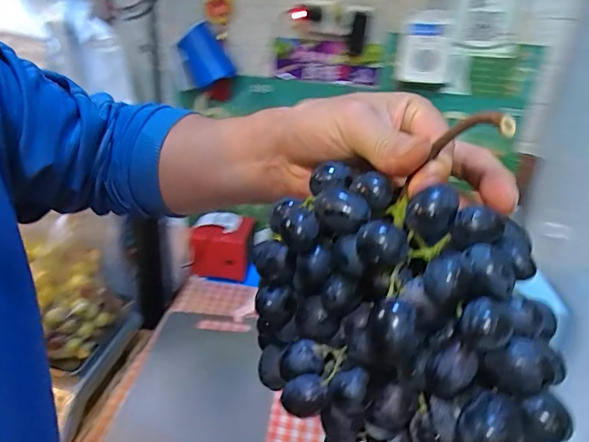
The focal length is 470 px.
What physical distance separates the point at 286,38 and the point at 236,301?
1.803ft

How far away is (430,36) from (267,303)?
0.74 metres

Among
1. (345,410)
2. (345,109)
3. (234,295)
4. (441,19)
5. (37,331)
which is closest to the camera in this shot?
(345,410)

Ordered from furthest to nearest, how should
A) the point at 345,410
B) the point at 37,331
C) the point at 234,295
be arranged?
1. the point at 234,295
2. the point at 37,331
3. the point at 345,410

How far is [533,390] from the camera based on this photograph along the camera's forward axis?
18.2 centimetres

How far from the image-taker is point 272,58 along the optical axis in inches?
37.17

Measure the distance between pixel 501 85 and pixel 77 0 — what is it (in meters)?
0.78

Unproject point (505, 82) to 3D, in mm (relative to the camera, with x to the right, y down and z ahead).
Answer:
(404, -266, 892)

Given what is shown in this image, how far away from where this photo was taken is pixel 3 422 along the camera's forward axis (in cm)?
27.8

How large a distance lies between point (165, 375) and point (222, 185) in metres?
0.70

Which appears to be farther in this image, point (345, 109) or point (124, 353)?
point (124, 353)

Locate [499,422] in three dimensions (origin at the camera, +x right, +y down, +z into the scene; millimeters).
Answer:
(75, 74, 171)

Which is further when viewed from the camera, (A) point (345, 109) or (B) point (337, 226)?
(A) point (345, 109)

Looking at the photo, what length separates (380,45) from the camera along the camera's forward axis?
2.926 ft

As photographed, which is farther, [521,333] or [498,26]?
[498,26]

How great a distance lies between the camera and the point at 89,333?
0.89 meters

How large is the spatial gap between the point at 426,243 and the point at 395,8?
0.75 m

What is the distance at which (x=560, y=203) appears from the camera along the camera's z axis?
896mm

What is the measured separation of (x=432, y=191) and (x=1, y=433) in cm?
28.4

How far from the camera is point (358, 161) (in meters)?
0.26

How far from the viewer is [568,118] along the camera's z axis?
0.87m

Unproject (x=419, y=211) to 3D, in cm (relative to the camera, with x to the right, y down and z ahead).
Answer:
(5.9, -0.5, 22.0)

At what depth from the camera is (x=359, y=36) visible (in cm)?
88.0
